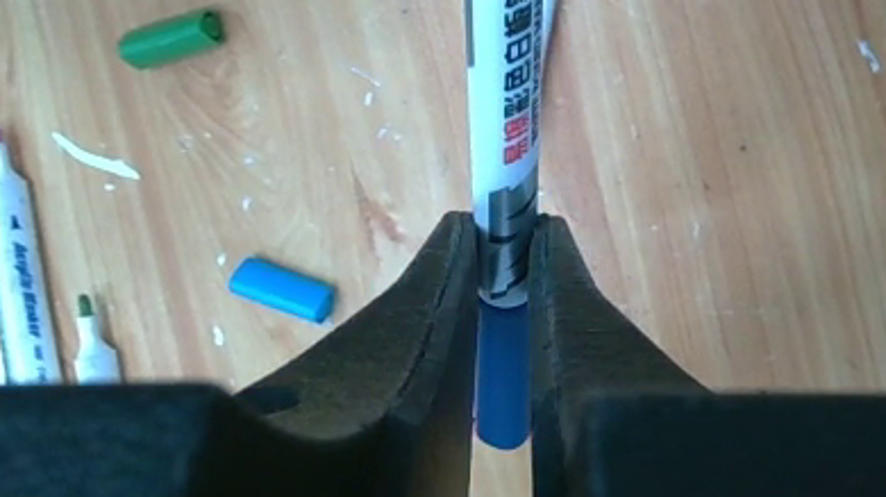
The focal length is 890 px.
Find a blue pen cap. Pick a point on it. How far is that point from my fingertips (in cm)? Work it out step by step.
Where the fingertips would meet: pixel (507, 242), depth ≈ 14.9 cm
Blue pen cap: pixel (303, 296), depth ≈ 27.1 cm
Forward = object depth − fingertip depth = 27.1 − 14.9 = 12.2 cm
Right of the fingertips ≈ -6.8 cm
Down from the fingertips ≈ 3.3 cm
Distance = √(forward² + right² + down²) = √(12.2² + (-6.8)² + 3.3²) = 14.4 cm
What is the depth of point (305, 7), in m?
0.267
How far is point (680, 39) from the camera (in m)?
0.245
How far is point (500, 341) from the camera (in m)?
0.141
